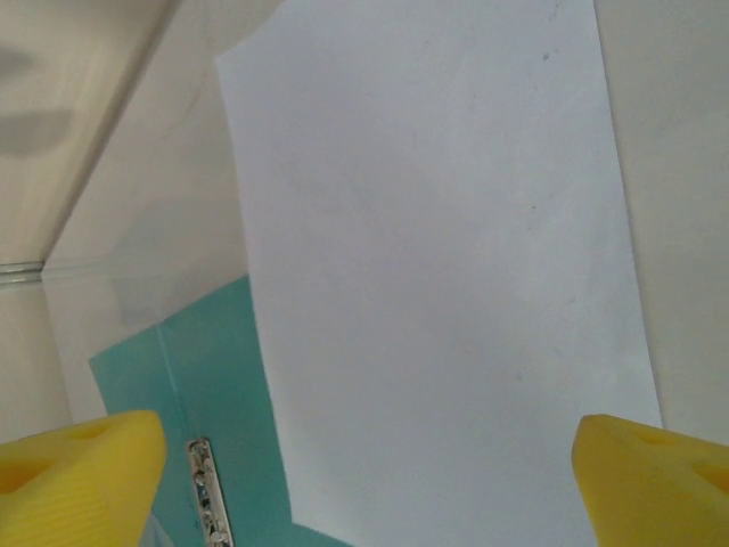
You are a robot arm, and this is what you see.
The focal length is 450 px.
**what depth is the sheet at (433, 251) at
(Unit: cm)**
19.0

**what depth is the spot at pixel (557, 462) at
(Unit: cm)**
16.3

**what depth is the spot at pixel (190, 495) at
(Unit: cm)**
40.5

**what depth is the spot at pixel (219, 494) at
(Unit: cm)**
35.7

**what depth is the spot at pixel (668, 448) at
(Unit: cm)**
7.4

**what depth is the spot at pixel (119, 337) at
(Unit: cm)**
49.9

